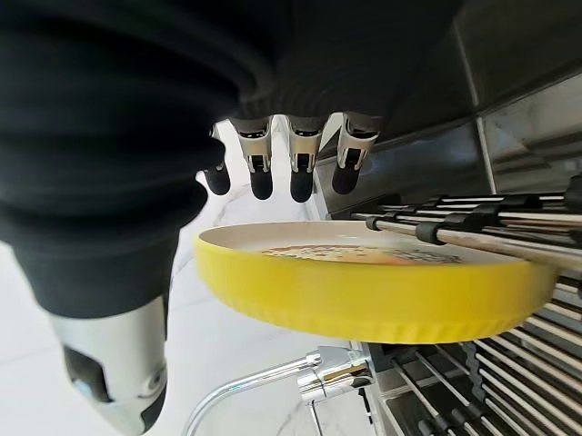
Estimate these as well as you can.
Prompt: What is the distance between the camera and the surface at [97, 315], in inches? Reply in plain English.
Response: Somewhere near 2.4 in.

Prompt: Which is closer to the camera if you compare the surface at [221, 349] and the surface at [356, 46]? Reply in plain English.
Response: The surface at [356, 46].

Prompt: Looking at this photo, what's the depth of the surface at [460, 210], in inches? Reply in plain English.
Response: Around 7.2 in.

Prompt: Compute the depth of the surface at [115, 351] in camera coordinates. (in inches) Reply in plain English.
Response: Around 2.7 in.

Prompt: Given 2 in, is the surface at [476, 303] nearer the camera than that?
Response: No.

